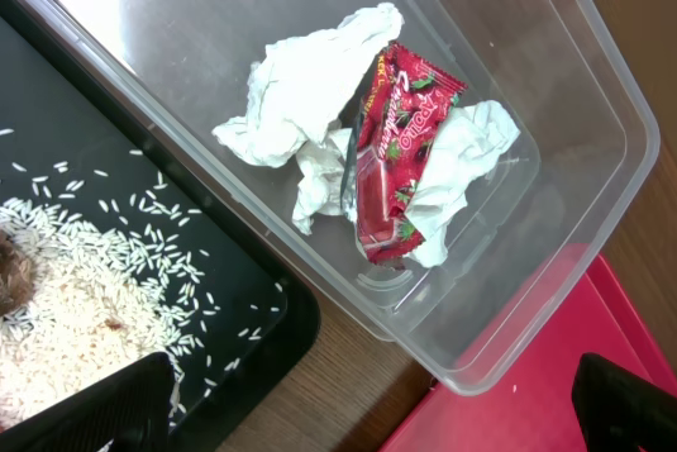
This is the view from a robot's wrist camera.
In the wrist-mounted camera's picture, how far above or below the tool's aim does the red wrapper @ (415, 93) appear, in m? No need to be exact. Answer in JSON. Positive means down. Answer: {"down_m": -0.04}
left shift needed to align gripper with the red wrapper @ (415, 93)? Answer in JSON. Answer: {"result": false}
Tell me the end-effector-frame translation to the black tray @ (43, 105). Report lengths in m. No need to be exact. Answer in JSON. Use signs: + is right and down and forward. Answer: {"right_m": -0.17, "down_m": -0.04, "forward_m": 0.14}
